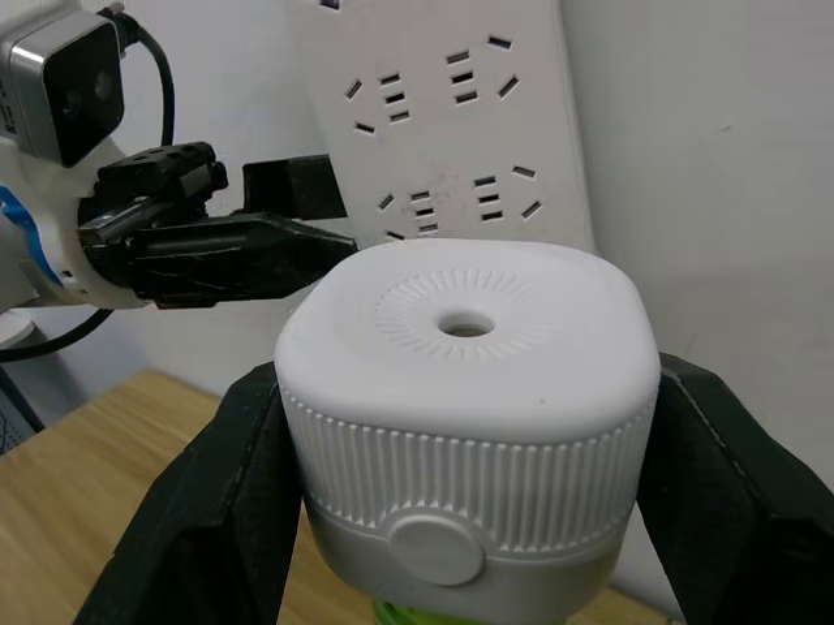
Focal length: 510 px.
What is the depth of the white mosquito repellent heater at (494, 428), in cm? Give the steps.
True size ≈ 5.0 cm
Endpoints: (283, 393), (643, 454)
Size in pixels = √((643 − 283)² + (454 − 393)²) = 365 px
Distance = focal length × true size / size in pixels = 510 × 5.0 / 365 = 7.0 cm
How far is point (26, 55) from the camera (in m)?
0.142
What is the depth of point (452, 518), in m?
0.066
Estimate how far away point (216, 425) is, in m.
0.071
